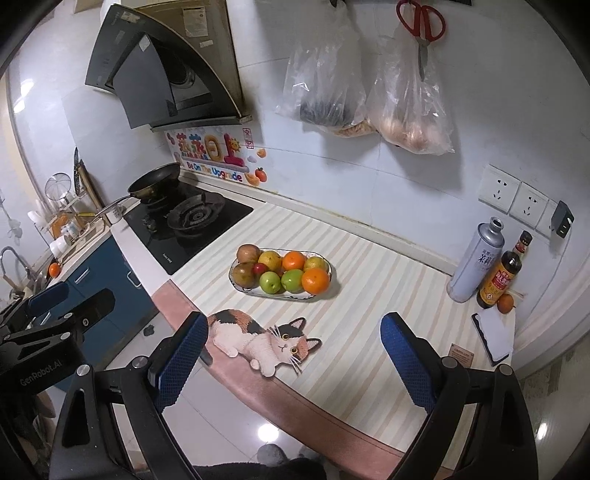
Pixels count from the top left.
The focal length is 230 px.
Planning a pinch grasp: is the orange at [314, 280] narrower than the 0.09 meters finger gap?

Yes

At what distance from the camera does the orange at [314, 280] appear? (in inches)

19.8 inches

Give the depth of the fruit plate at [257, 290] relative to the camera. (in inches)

22.8 inches

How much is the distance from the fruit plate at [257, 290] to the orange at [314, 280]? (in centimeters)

16.3 centimeters

